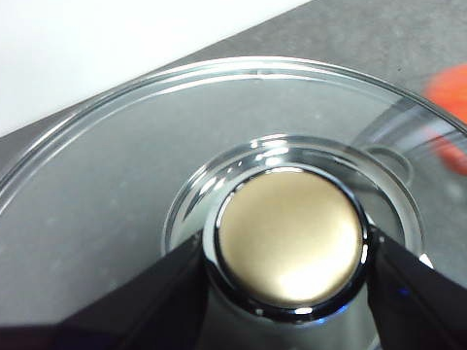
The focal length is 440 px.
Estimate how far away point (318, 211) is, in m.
0.111
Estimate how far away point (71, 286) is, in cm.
47.2
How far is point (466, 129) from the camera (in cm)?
21.7
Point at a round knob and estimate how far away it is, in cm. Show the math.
Position in the image: (290, 230)
Endpoints: (240, 186), (341, 287)
Size in the image = sqrt((341 - 240)**2 + (287 - 186)**2) = 143 px
Real size ~ 3.7 cm
Distance from the camera = focal length * real size / size in the image = 440 * 3.7 / 143 = 11.4 cm
